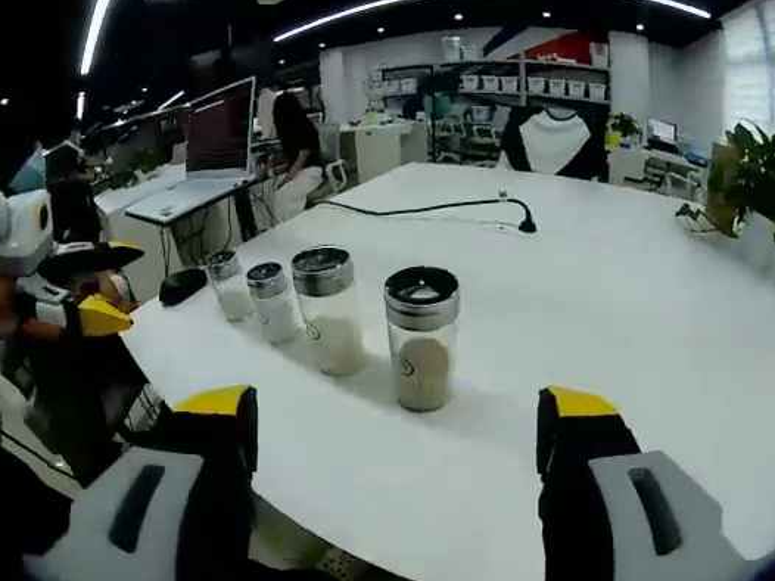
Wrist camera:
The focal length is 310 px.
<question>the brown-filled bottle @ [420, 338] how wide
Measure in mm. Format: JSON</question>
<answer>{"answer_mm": 51}</answer>
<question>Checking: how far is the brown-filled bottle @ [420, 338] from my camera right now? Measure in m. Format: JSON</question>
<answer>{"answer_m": 0.215}</answer>
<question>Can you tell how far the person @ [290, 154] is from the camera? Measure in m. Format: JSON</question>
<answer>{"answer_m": 2.074}</answer>
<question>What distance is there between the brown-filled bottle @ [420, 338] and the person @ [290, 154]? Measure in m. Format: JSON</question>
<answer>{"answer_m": 2.159}</answer>
